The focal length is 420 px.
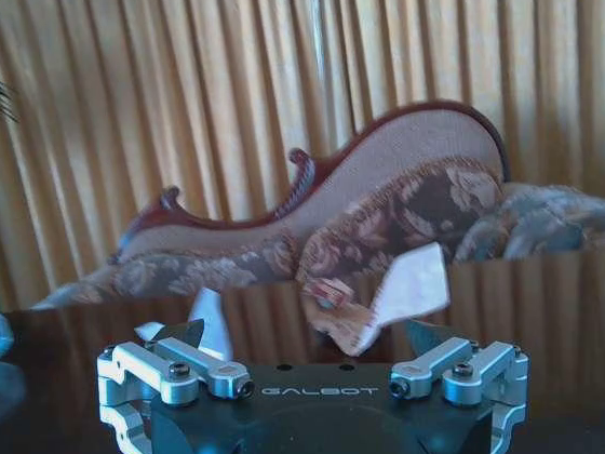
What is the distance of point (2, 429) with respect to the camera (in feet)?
1.075

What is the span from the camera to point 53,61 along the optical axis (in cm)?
223.1

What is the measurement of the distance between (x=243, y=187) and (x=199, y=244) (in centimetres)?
66.0

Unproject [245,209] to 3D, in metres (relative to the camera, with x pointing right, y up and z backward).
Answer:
(-0.311, 0.098, -2.312)

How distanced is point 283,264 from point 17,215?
6.000ft

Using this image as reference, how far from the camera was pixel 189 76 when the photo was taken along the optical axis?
7.233 feet

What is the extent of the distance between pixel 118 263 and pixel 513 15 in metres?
2.195

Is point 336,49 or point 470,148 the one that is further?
point 336,49

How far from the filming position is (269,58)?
2.161m

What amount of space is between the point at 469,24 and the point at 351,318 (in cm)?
215.5

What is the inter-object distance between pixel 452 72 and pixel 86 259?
7.428 feet

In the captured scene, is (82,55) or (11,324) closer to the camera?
(11,324)

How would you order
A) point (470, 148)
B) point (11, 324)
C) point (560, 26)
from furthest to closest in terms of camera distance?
point (560, 26) → point (470, 148) → point (11, 324)

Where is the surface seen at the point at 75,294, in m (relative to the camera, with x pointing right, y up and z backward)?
(-0.813, -0.242, -1.472)

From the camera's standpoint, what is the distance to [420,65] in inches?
85.07

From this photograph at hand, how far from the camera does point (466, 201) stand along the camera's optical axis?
141.4cm

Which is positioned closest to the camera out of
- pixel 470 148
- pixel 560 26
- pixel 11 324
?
pixel 11 324

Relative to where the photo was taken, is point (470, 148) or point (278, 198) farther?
point (278, 198)

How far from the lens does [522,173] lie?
222.2 centimetres

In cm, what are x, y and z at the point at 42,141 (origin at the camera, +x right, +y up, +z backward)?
(-147.0, 48.8, -232.2)

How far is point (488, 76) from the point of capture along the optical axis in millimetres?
2138

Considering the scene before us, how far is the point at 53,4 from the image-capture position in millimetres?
2172

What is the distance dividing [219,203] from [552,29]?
6.187 ft
